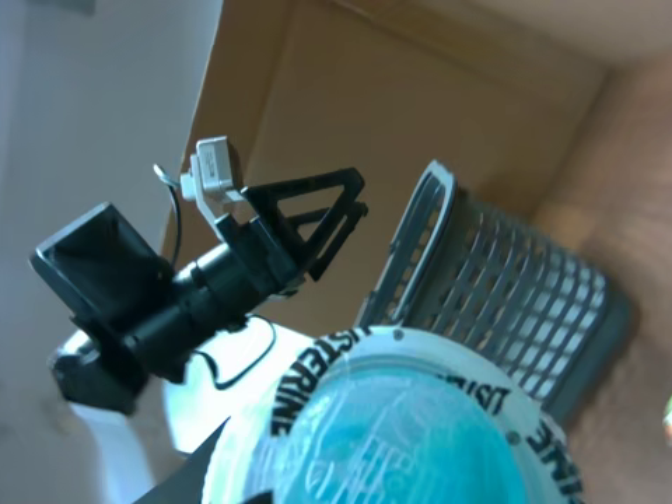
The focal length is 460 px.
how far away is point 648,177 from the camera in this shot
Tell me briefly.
Depth: 61.0cm.
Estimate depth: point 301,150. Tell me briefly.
98.1cm.
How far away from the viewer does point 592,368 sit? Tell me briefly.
Estimated at 55.7cm.
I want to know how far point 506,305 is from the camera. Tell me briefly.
Somewhere near 53.5cm.
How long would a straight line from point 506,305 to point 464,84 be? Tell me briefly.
Roughly 55.1cm.
